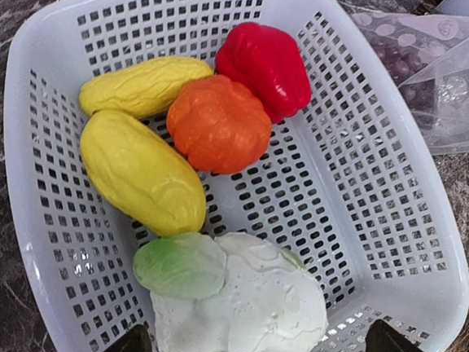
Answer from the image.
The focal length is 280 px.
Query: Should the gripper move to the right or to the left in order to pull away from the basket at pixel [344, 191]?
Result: left
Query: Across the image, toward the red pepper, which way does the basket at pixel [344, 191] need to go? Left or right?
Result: left
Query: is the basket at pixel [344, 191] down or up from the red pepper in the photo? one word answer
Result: down
